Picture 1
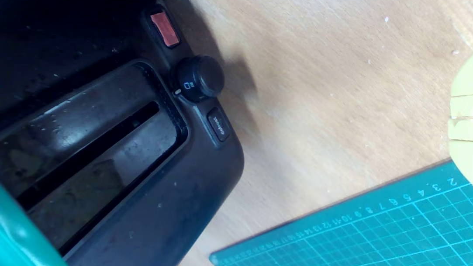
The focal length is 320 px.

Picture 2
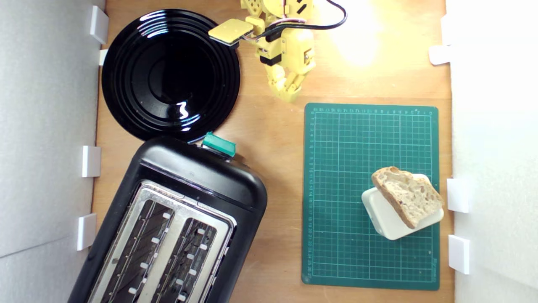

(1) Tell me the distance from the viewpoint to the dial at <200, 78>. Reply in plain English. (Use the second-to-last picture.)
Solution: Roughly 9.8 inches from the viewpoint.
